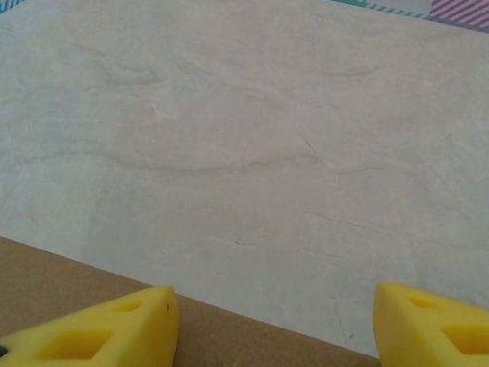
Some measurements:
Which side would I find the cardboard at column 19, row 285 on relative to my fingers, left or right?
Left, judging by the image.
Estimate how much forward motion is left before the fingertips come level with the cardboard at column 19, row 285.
About 0.026 m.
